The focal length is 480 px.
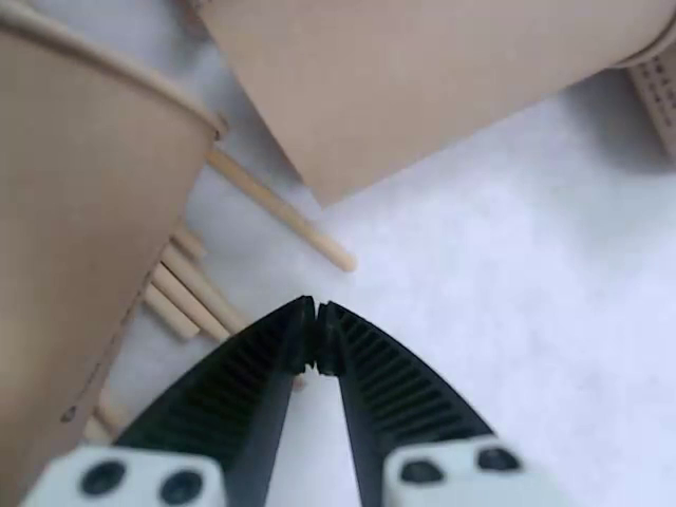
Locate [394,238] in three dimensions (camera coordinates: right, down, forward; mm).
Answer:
(20, -2, 151)

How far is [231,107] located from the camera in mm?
151

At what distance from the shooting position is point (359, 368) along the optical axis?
0.342 ft

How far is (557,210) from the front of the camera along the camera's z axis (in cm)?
15.4

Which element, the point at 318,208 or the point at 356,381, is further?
the point at 318,208

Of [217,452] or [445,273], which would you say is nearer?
[217,452]

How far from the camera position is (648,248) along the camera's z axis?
0.503 feet

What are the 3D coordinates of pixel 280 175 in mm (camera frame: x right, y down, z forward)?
(-16, -22, 148)

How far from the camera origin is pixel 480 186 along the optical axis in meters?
0.15

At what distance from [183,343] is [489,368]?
0.09m

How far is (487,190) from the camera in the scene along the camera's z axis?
15.4 centimetres

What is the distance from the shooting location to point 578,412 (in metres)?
0.15

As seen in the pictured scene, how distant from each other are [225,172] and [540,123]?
0.335 ft

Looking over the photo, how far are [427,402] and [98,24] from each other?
0.480 feet

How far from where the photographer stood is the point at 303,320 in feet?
0.41

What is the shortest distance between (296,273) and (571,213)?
9.0cm

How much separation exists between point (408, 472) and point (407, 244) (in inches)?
3.34

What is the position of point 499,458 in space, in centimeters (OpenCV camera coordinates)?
(2.7, 3.5, 7.9)

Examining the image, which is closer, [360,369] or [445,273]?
[360,369]

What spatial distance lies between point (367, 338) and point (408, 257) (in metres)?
0.04

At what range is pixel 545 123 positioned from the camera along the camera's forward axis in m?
0.16
